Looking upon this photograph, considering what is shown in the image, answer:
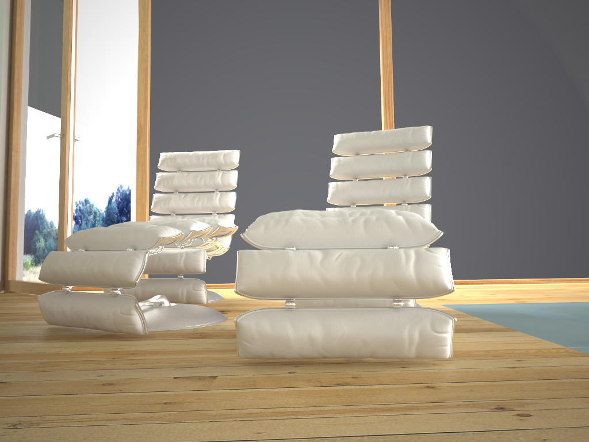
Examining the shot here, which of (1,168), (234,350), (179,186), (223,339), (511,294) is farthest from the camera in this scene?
(1,168)

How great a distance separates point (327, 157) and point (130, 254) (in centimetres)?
238

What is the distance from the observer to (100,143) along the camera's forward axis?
27225mm

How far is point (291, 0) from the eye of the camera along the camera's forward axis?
4005mm

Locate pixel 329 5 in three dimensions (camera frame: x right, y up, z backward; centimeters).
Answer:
(27, 158, -402)

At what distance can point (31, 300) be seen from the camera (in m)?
3.07

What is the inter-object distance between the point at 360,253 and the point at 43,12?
322cm

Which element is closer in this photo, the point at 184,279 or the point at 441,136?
the point at 184,279

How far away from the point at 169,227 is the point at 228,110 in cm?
215

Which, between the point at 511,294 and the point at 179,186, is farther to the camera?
the point at 179,186

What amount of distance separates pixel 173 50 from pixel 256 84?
69cm

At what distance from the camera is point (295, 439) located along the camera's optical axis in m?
0.82

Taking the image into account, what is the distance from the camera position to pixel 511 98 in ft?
13.3

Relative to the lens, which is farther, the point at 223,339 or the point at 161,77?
the point at 161,77

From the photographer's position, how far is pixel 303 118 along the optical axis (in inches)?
155

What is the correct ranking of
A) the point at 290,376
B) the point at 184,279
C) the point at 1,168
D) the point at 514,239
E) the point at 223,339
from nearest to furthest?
the point at 290,376 < the point at 223,339 < the point at 184,279 < the point at 1,168 < the point at 514,239

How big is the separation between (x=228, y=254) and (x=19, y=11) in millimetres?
2367

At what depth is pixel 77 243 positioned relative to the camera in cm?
205

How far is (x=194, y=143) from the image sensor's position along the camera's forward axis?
3.87 meters

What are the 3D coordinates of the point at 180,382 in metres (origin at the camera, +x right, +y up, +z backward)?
(-0.26, -0.41, -1.17)

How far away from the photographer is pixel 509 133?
13.2ft

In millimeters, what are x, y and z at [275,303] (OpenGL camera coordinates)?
(-105, -532, -2790)

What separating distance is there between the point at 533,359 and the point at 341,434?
772 millimetres
